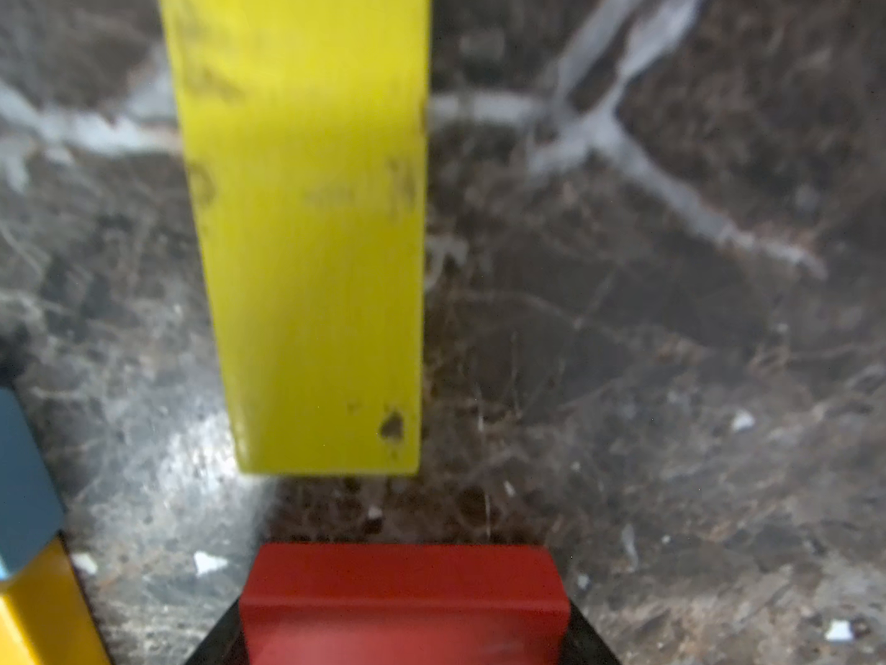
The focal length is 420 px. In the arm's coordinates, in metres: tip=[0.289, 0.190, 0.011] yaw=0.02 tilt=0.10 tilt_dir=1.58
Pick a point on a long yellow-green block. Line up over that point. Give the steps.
Long yellow-green block: at (298, 69)
Where the gripper would land: (401, 607)
Error right in the image: about -0.012 m
Error up in the image: about 0.094 m
Image right, in the arm's axes = (cos(yaw), sin(yaw)) = (cos(0.02), sin(0.02)) = (1.000, 0.020)
Image up, in the arm's axes = (-sin(yaw), cos(yaw)) = (-0.020, 1.000)
Move = error right * image right + error up * image up = -0.012 * (1.000, 0.020) + 0.094 * (-0.020, 1.000) = (-0.014, 0.094) m
New position = tip + move = (0.289, 0.190) + (-0.014, 0.094) = (0.275, 0.284) m
Length of the move = sqrt((-0.014)^2 + 0.094^2) = 0.095 m
Lined up already (within 0.02 m)? 0.095 >= 0.02, so no
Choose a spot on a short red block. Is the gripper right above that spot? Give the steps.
Short red block: at (373, 626)
Where the gripper would land: (401, 607)
Error right in the image: about -0.005 m
Error up in the image: about 0.013 m, ignoring height (the point only appears below the landing spot because of the viewpoint)
Image right, in the arm's axes = (cos(yaw), sin(yaw)) = (cos(0.02), sin(0.02)) = (1.000, 0.020)
Image up, in the arm's axes = (-sin(yaw), cos(yaw)) = (-0.020, 1.000)
Move = error right * image right + error up * image up = -0.005 * (1.000, 0.020) + 0.013 * (-0.020, 1.000) = (-0.005, 0.013) m
New position = tip + move = (0.289, 0.190) + (-0.005, 0.013) = (0.284, 0.203) m
Length of the move = sqrt((-0.005)^2 + 0.013^2) = 0.014 m
Lined up (within 0.02 m)? 0.014 < 0.02, so yes
